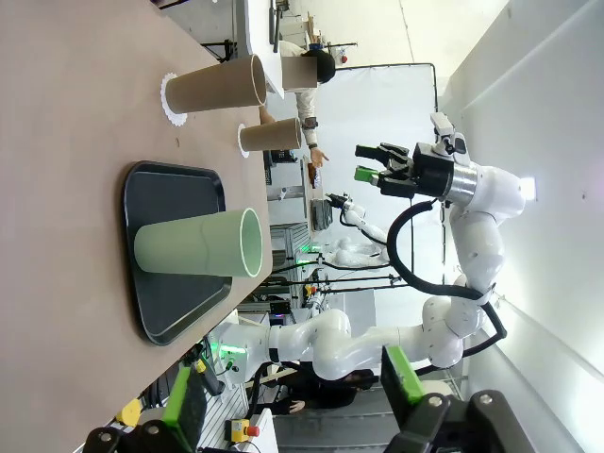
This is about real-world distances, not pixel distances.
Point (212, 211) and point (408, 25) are 4056mm apart.
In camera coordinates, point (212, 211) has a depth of 691mm.
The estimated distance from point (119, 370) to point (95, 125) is 300mm.
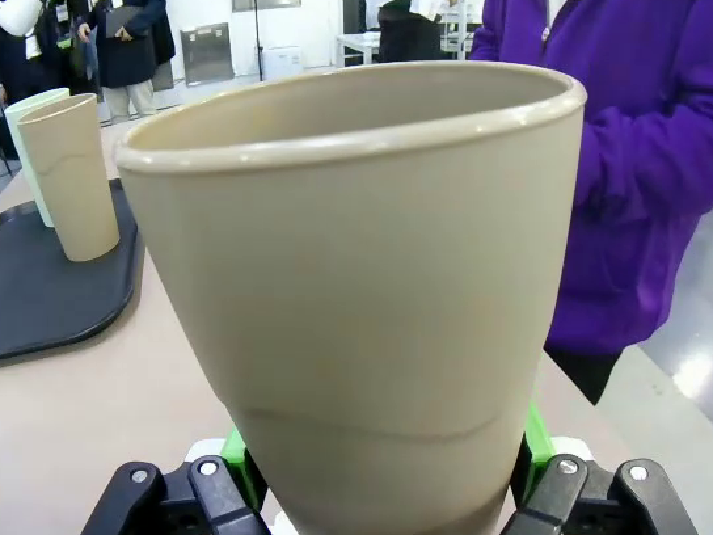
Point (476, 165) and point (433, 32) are 2276mm apart.
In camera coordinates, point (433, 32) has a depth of 2023mm.
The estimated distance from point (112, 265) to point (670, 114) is 606mm.
